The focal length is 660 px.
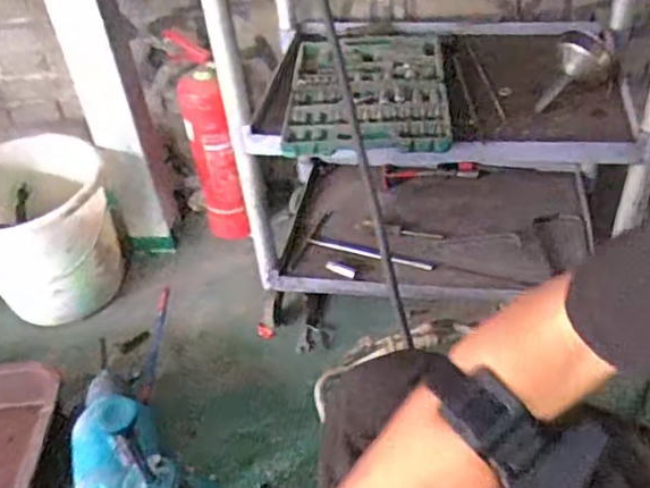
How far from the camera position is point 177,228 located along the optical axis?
65.09 inches

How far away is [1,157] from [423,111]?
2.951ft

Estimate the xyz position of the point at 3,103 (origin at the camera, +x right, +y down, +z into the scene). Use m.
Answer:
(-0.760, -0.332, 1.601)

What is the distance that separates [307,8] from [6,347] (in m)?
0.973

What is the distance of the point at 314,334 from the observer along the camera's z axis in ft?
4.553

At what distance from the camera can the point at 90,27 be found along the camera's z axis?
4.093ft

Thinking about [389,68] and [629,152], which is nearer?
[629,152]

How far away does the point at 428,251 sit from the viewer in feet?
4.598

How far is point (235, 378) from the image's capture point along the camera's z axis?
1.338 meters

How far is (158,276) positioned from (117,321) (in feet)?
0.558

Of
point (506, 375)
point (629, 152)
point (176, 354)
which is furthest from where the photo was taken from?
point (176, 354)

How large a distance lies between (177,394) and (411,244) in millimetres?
563

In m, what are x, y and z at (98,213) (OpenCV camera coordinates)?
(-0.450, -0.060, 1.336)

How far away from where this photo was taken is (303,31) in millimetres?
1426

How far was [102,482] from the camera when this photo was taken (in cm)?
102.7

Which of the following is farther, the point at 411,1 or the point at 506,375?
the point at 411,1

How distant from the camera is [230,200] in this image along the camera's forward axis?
154.1 centimetres

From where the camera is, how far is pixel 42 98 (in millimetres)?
1585

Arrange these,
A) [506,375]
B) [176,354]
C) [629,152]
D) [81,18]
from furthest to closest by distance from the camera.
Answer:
[176,354], [81,18], [629,152], [506,375]

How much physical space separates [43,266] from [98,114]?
32.9 centimetres

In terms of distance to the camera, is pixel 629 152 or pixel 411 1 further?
pixel 411 1

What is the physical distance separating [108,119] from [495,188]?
95.8 cm

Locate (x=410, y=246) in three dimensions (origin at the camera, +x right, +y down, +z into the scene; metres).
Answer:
(0.182, 0.006, 1.407)
